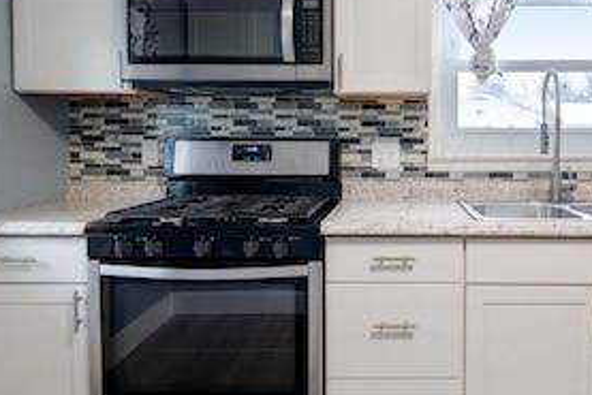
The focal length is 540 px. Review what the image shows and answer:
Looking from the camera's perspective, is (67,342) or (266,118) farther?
(266,118)

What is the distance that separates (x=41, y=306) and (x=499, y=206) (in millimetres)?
1642

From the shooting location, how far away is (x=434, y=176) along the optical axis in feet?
7.46

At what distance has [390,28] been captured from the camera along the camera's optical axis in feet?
6.37

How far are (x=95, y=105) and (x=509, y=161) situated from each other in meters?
1.79

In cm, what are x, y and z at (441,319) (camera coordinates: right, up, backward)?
(48, -39, -173)

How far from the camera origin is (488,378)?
1721mm

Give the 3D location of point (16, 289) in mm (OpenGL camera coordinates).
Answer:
(-848, -274, -1957)

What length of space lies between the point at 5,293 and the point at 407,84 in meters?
1.49

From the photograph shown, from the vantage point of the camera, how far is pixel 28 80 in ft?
7.26

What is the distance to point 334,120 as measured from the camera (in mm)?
2298

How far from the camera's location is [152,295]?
1864 mm

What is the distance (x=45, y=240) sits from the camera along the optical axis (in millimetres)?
1924

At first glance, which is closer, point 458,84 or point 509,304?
point 509,304

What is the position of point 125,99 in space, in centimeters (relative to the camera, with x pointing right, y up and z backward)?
(-69, 43, -244)

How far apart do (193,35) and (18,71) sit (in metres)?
0.69

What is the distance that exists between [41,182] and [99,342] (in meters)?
0.80

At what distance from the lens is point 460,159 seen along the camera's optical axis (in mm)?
2238

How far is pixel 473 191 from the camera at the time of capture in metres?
2.23

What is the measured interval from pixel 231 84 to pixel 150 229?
57 cm

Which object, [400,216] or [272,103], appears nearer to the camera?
[400,216]
